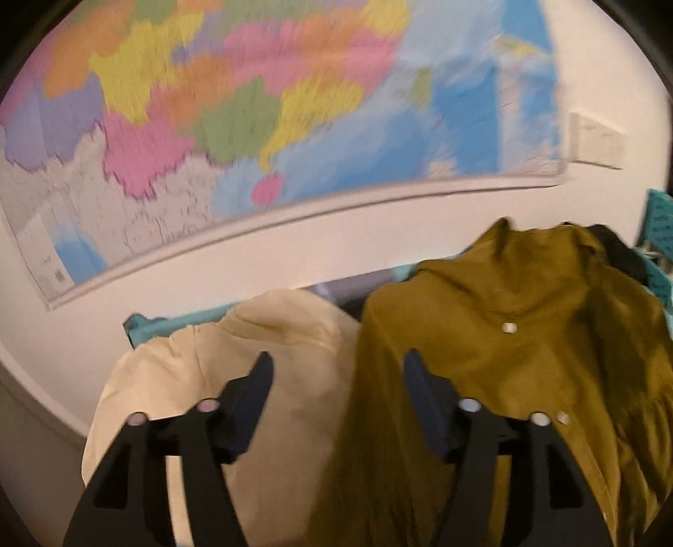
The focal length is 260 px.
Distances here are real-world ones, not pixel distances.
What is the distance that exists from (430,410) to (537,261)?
13.28 inches

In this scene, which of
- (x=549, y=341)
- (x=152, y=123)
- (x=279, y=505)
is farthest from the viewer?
(x=549, y=341)

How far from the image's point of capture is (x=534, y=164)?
249 mm

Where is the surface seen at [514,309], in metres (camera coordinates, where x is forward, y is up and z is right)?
(0.266, -0.028, 0.222)

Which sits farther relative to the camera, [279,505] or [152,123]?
[152,123]

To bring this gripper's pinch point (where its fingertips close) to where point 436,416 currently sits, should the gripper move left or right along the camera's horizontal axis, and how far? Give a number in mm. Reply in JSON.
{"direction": "right", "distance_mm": 32}

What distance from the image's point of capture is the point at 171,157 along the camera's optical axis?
0.203m

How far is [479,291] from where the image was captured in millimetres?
281

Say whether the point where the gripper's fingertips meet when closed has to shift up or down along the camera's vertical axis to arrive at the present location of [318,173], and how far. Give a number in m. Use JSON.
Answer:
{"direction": "up", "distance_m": 0.149}

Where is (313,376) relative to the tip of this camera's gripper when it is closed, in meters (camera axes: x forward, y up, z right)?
(0.071, -0.038, -0.017)

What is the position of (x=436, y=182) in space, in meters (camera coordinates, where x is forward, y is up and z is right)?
(0.263, 0.118, 0.115)

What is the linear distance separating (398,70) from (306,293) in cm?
25.7

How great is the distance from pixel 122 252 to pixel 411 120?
381 millimetres

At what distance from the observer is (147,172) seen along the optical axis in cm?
20.5

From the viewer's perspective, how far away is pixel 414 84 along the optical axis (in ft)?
0.624

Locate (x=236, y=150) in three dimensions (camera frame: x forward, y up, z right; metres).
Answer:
(0.216, 0.133, -0.097)

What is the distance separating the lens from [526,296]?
0.272 metres

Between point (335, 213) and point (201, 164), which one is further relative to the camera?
point (335, 213)

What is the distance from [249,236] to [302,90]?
167 millimetres

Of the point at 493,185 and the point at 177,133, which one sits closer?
the point at 177,133

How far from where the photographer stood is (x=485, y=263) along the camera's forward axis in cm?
30.7

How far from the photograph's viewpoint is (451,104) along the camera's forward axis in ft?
0.670

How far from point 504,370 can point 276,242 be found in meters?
0.290

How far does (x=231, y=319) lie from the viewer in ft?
0.873

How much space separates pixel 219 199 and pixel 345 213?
13.8 cm

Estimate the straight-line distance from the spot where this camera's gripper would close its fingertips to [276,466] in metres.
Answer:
0.100

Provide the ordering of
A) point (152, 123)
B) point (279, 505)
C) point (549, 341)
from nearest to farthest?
point (279, 505) < point (152, 123) < point (549, 341)
